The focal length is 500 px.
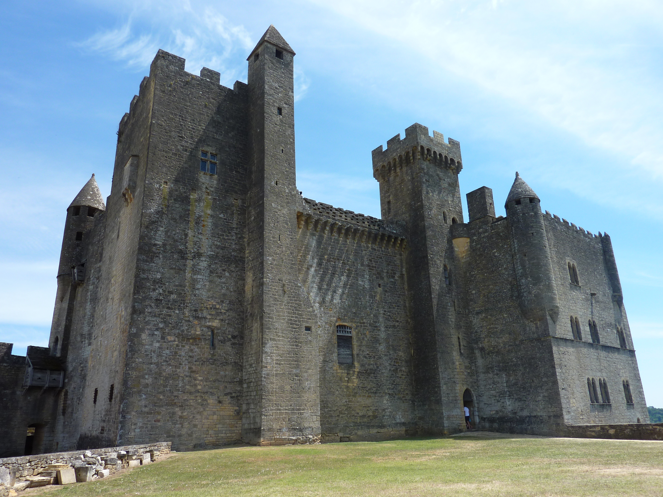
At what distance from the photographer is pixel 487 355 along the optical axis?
83.9ft

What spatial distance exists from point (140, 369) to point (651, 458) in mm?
15594

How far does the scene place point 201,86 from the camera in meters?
23.0

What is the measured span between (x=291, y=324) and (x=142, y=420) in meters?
6.36

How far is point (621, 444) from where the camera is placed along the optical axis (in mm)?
15906

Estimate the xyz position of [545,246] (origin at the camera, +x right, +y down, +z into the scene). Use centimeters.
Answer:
(1078, -8, 2522)

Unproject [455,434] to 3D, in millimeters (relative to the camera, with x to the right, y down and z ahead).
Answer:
(5664, 8469, 22812)

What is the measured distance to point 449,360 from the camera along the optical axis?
24.5m

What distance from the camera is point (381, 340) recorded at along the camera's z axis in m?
24.6

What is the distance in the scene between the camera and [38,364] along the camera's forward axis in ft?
82.2

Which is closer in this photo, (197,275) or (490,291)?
(197,275)

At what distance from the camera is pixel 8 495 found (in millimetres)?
9156

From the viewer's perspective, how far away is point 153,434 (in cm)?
1742

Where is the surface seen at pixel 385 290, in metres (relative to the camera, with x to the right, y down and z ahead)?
(2.80, 2.18, 25.80)

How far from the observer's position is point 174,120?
21766 millimetres

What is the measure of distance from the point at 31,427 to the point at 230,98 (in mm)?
19454

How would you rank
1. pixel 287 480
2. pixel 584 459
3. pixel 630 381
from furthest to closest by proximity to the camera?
pixel 630 381 > pixel 584 459 > pixel 287 480

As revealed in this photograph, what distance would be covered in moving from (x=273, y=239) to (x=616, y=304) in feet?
72.8

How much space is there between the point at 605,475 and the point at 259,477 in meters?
6.94

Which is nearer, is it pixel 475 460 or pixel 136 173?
pixel 475 460

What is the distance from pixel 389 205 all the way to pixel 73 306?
722 inches

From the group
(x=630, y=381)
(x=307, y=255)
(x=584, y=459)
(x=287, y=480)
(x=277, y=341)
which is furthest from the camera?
(x=630, y=381)

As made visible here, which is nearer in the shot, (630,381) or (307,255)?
(307,255)
